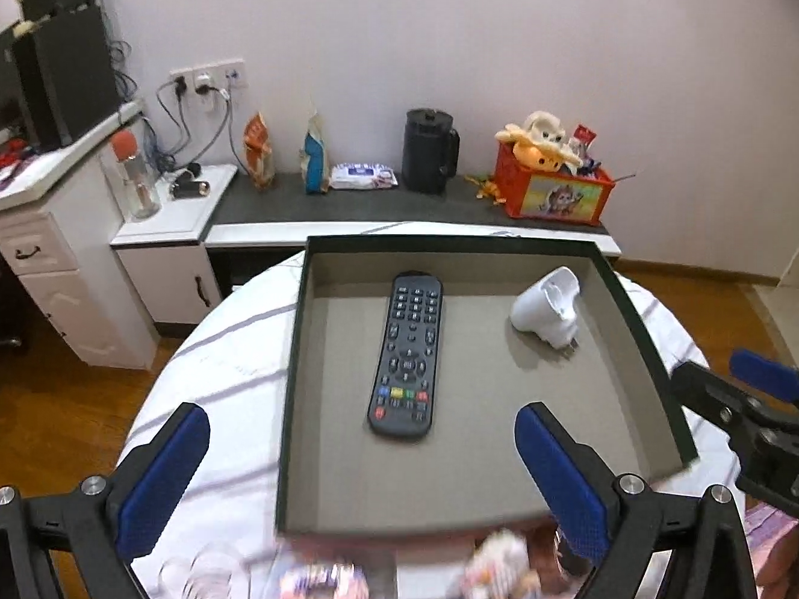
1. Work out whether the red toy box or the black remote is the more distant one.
The red toy box.
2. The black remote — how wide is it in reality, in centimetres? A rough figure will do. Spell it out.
Four centimetres.
